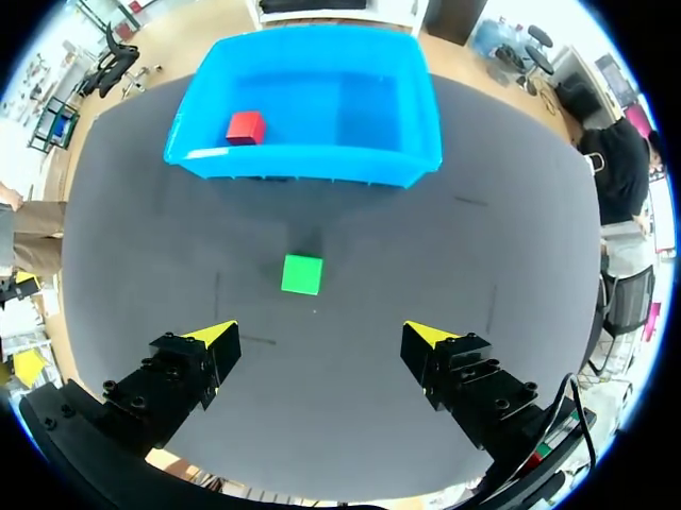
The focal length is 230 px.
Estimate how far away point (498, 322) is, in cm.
19.6
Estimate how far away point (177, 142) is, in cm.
15.2
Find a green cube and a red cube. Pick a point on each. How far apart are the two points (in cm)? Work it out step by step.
Green cube: at (302, 273), depth ≈ 17.9 cm
Red cube: at (246, 128), depth ≈ 18.5 cm
Gap in the image plane ≈ 14.8 cm
Depth gap = 18.5 − 17.9 = 0.6 cm
Total distance = √(gap in the image plane² + depth gap²) = √(14.8² + 0.6²) = 14.8 cm
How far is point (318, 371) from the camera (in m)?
0.20
